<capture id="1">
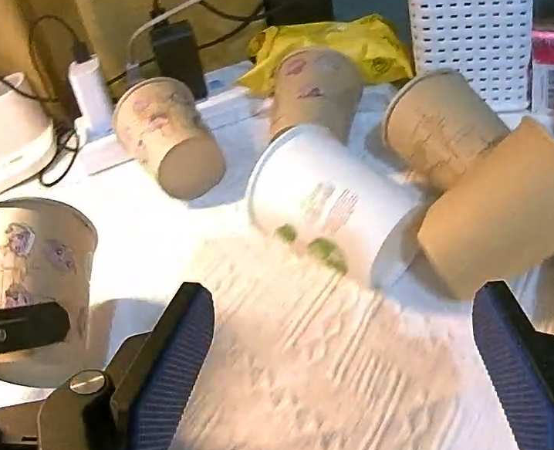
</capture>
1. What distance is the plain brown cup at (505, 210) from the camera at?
Roughly 0.194 m from the viewpoint.
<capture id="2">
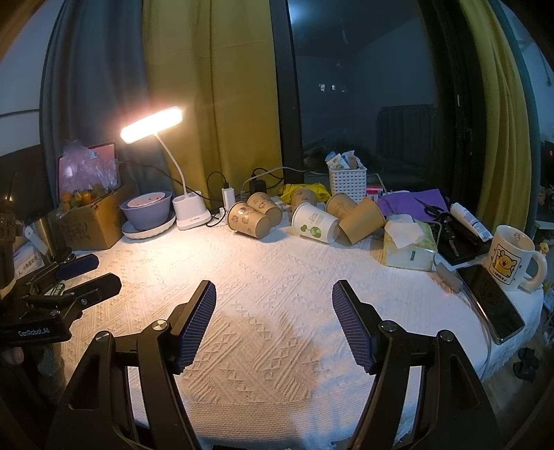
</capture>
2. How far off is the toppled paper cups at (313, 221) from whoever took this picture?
Roughly 0.408 m from the viewpoint.
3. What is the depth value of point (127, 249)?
The depth is 0.451 m.
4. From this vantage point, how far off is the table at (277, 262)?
0.380 m or so.
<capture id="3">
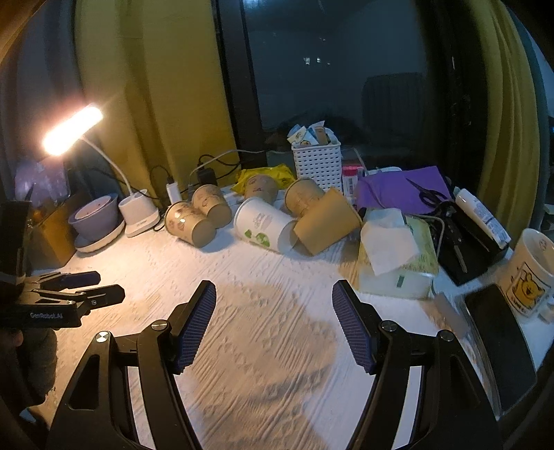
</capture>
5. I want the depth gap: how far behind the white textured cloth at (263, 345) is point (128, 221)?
It's 0.262 m farther away.
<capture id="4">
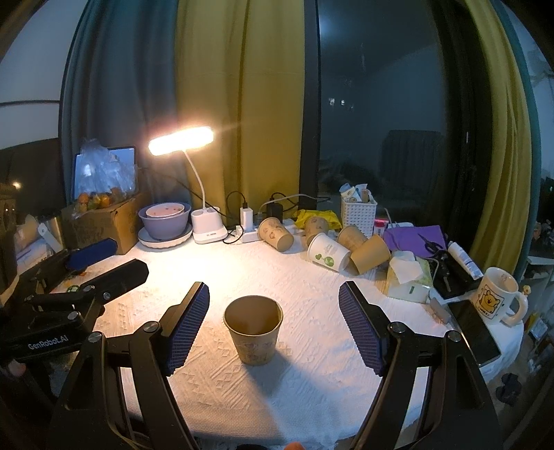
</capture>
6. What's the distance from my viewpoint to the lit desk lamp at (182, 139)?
0.419 m, roughly.
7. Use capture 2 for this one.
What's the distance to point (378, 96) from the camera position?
It's about 0.605 m away.
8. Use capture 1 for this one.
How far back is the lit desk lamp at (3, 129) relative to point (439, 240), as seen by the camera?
Estimated 0.204 m.
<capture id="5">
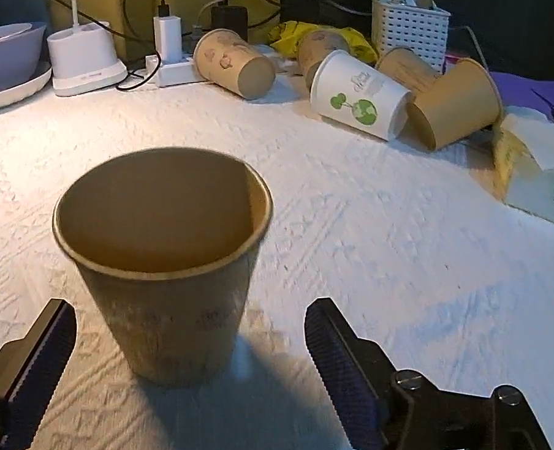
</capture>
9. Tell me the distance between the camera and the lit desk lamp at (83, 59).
It's 0.420 m away.
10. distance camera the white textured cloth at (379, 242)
I'd estimate 0.234 m.
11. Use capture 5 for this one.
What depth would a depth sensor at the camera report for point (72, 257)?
It's about 0.093 m away.
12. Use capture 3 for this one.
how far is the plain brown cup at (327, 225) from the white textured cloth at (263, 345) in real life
Straight line: 0.164 m.
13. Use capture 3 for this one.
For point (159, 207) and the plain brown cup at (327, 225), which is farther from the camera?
I think point (159, 207).
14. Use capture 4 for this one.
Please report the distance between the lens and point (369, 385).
Around 0.202 m.
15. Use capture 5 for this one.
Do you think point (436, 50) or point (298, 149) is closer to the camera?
Point (298, 149), by the look of it.
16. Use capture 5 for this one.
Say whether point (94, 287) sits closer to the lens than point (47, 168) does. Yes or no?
Yes.
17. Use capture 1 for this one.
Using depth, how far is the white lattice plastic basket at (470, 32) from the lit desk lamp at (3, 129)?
It comes to 0.437 m.
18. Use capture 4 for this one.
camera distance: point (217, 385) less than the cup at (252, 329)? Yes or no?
Yes.
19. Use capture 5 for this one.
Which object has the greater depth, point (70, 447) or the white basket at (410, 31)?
The white basket at (410, 31) is further away.
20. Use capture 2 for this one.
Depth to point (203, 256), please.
The depth is 0.419 m.
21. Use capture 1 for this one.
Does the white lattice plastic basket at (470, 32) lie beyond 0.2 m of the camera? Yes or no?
Yes.
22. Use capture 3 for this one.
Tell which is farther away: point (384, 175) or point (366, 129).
Point (366, 129) is the more distant one.
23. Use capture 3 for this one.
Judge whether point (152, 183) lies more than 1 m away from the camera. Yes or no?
No.
